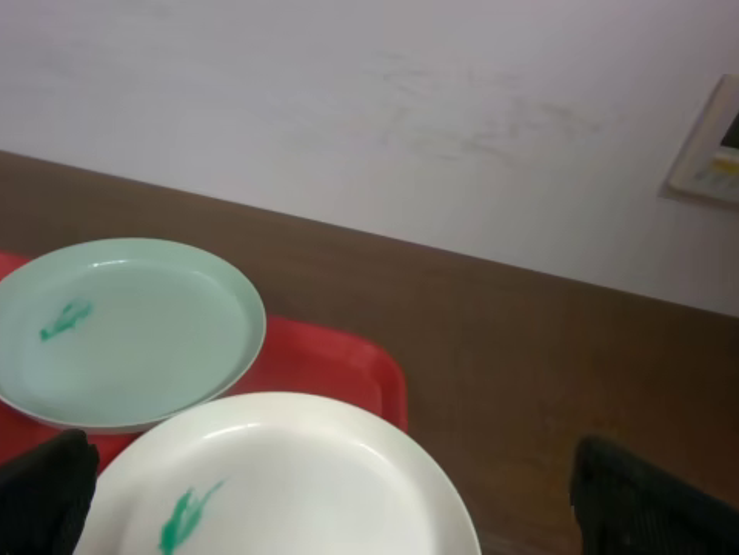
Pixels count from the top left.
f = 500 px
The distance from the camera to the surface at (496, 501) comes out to 32 cm.
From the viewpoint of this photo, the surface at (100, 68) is 54 cm away.
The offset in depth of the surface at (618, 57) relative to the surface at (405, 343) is 10 cm.
